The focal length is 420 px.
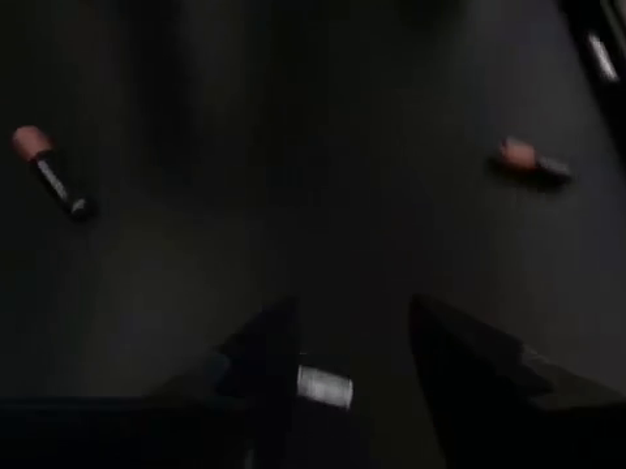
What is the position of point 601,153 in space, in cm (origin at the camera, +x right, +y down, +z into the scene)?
(19.3, -5.4, 28.2)

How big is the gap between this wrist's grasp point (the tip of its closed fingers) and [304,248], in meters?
0.113

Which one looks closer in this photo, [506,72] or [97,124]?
[97,124]

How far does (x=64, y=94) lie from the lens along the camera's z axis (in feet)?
0.752

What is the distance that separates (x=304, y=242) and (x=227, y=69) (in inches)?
4.63

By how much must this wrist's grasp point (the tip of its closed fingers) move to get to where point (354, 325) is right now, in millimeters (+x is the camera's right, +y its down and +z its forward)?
(10, 26, 101)

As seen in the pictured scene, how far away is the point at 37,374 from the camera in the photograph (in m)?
0.179

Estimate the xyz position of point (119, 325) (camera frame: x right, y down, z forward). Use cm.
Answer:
(-8.8, 4.1, 19.2)

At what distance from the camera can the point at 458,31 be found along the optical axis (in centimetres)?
30.0

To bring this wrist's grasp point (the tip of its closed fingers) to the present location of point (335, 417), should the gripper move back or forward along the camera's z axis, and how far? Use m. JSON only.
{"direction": "forward", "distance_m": 0.084}

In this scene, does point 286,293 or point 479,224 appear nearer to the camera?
point 286,293

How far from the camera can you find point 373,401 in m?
0.199

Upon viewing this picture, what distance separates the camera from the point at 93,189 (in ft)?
0.697

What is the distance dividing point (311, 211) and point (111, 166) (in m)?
0.106

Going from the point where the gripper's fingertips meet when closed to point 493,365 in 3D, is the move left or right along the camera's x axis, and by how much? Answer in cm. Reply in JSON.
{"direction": "right", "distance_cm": 1.9}

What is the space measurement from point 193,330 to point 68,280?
0.204 ft

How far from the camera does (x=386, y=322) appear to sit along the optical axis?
8.42 inches

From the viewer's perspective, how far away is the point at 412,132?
0.261 meters

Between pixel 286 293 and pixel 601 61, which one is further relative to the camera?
pixel 601 61

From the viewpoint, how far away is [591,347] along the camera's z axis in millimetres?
228

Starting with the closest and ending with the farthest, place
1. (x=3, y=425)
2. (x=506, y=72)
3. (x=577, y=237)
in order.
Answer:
(x=3, y=425) → (x=577, y=237) → (x=506, y=72)

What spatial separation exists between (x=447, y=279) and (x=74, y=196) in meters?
0.192

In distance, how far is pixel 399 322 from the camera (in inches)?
8.47

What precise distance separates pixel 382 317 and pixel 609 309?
13.5 centimetres

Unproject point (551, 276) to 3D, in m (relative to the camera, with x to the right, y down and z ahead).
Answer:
(0.135, 0.024, 0.240)

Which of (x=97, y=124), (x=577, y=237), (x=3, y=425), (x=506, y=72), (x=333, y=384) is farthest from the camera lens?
(x=506, y=72)

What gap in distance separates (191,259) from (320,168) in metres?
0.087
